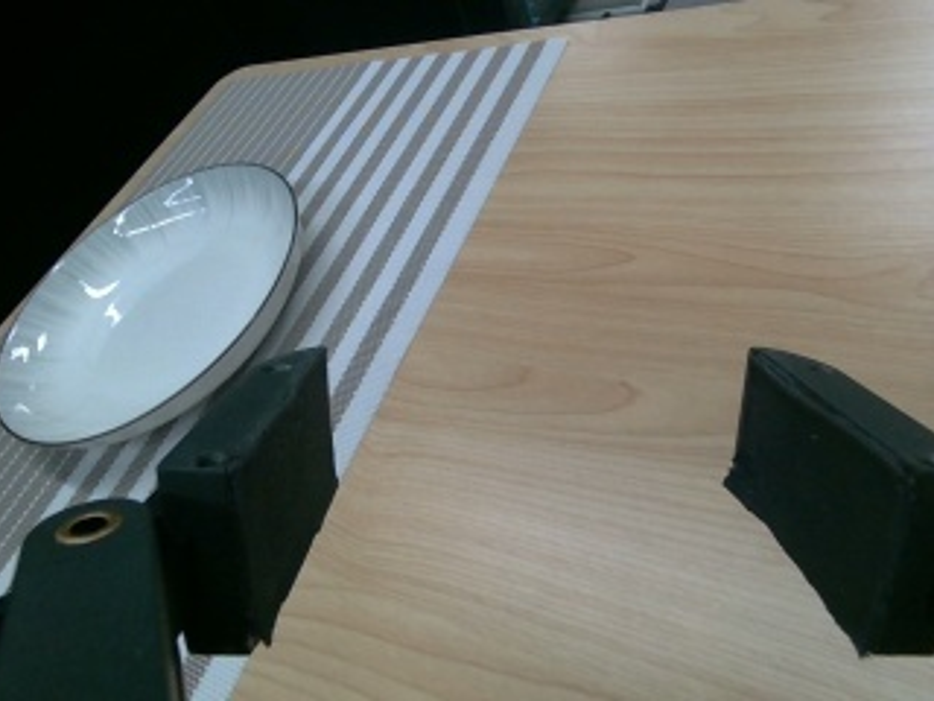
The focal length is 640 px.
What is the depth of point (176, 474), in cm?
6.6
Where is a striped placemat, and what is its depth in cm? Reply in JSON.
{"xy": [386, 135], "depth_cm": 38.4}
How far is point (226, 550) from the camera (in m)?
0.07
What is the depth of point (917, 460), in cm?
6.5
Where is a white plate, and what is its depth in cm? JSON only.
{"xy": [150, 311], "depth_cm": 36.5}
